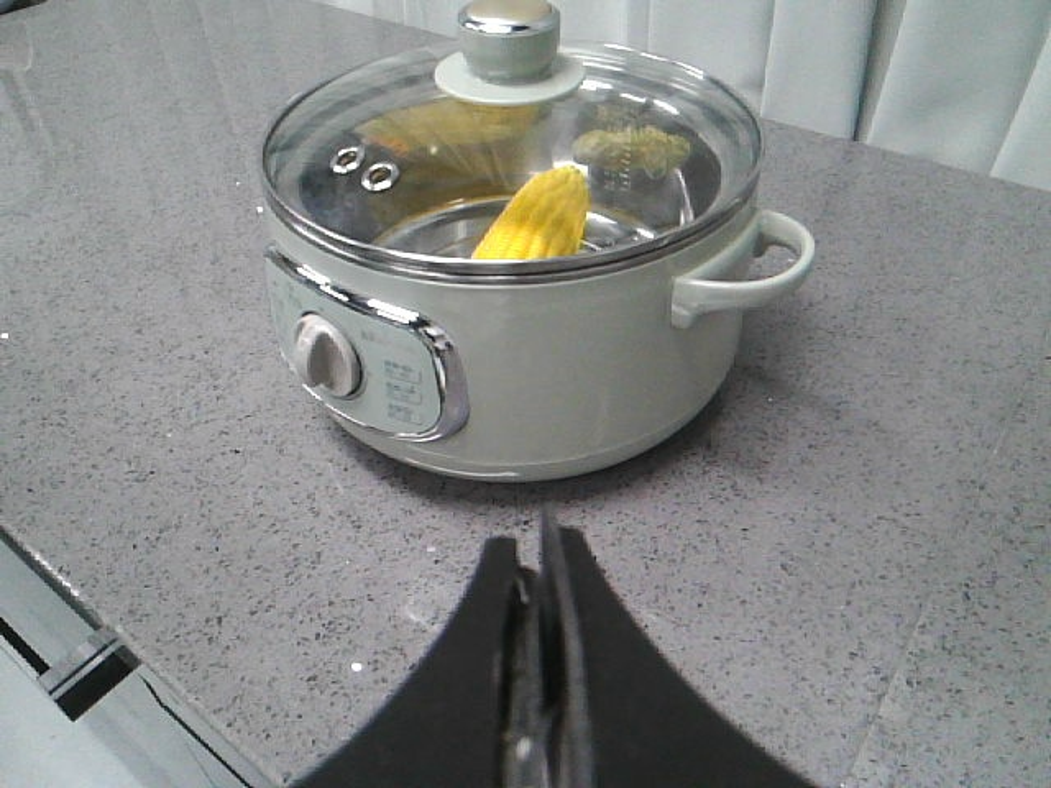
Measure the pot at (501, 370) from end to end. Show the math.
Physical size ≈ 24.4 cm
Edges: (295, 369), (756, 120)
Size in the image = √((756 - 295)² + (369 - 120)²) = 524 px
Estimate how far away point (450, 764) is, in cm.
6.4
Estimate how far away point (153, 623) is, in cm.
35.5
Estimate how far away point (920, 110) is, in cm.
64.5
